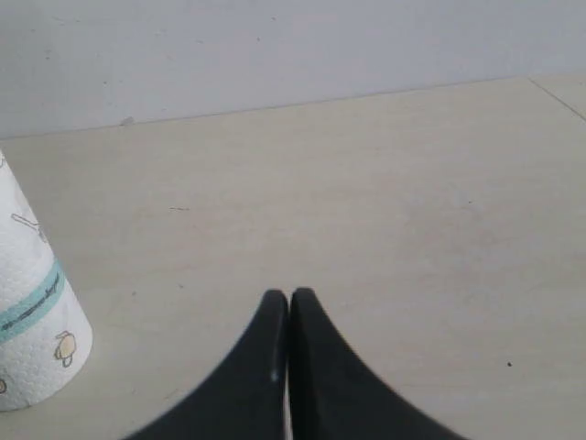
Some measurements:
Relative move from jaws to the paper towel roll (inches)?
left by 6.2 inches, down by 4.3 inches and forward by 5.8 inches
